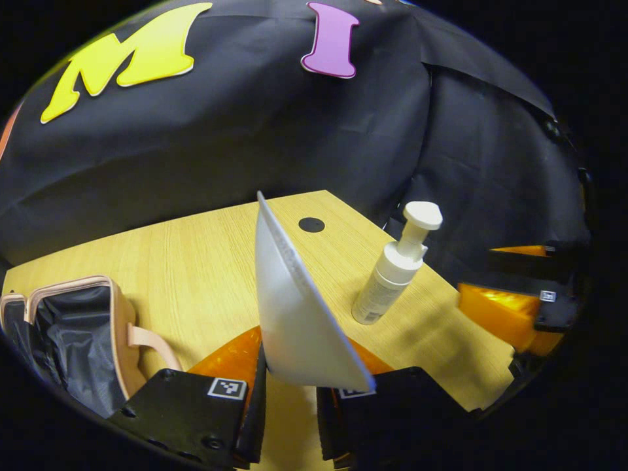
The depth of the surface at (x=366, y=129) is 18.8 inches.
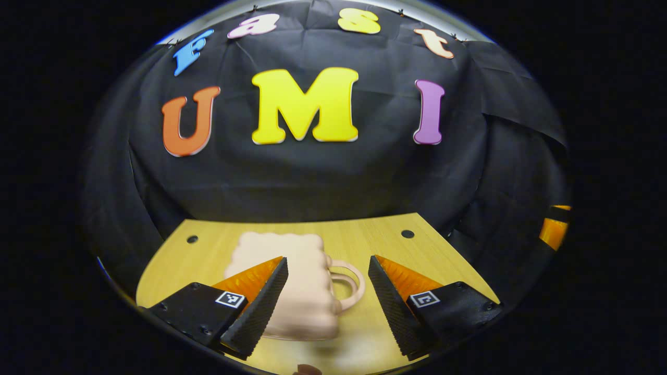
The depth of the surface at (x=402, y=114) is 18.8 inches.
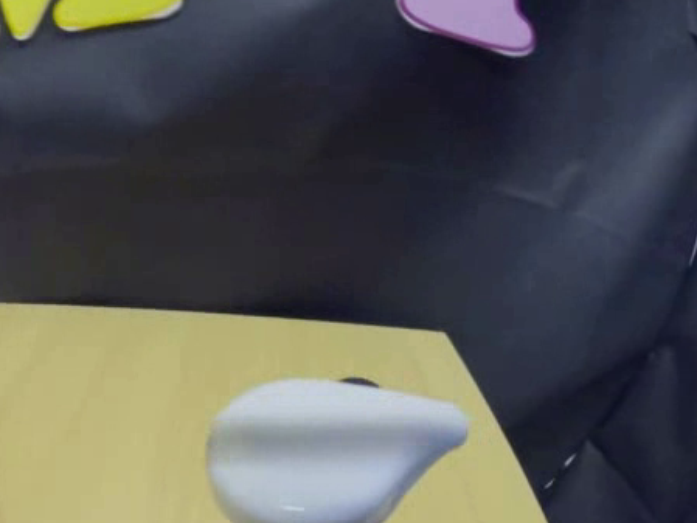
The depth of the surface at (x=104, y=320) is 20.0 inches.
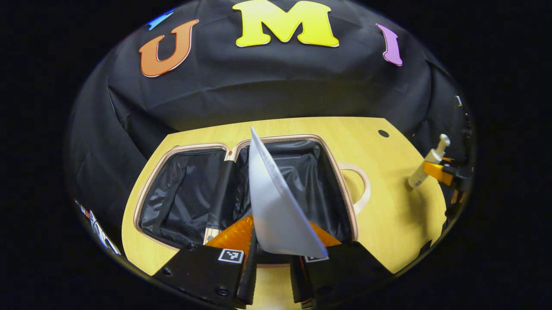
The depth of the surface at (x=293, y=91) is 17.1 inches.
